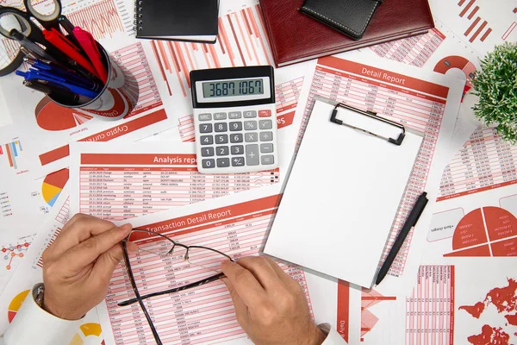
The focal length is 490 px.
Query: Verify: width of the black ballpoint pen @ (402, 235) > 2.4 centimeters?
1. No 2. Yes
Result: 1
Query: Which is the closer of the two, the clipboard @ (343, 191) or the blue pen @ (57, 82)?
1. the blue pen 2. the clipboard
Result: 1
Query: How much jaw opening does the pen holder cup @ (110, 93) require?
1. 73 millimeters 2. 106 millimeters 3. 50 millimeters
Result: 1
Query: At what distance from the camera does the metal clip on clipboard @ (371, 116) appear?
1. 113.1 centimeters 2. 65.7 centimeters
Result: 2
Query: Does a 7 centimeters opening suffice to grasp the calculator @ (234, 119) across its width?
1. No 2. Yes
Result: 1
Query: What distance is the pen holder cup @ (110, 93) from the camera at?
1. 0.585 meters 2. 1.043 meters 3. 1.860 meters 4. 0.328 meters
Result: 1
